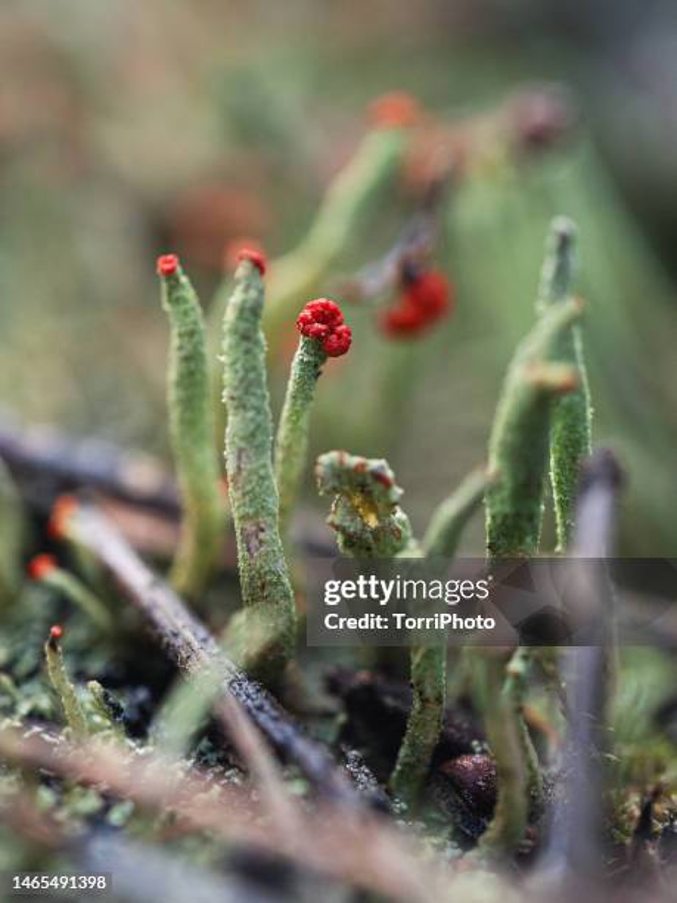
Operator: How broad is the fallen stick at <205, 652> (mm)? No need to be exact. Tell me briefly.
Robot: Best guess: 2 mm.
Operator: Give an estimate of the overall length of the tall slender green stalk at <518, 539>. I need it in mm. No need to be exact. Tell me briefly.
Robot: Best guess, 21 mm.
Operator: Give me a length estimate for the grey-green lichen clump at <255, 474>. I need it in mm. No need to be exact. Tell me briefly.
Robot: 18 mm end to end.
